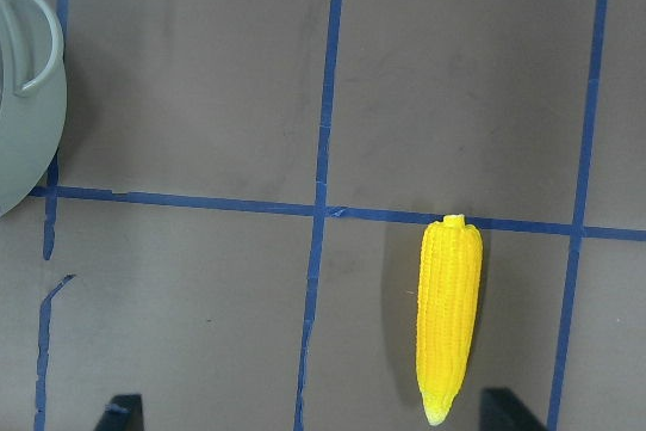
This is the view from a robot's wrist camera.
Counting only the direction the gripper points, the corn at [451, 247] is ahead of the jaw tips by 29.9 cm.
To center on the corn, the arm must translate right.
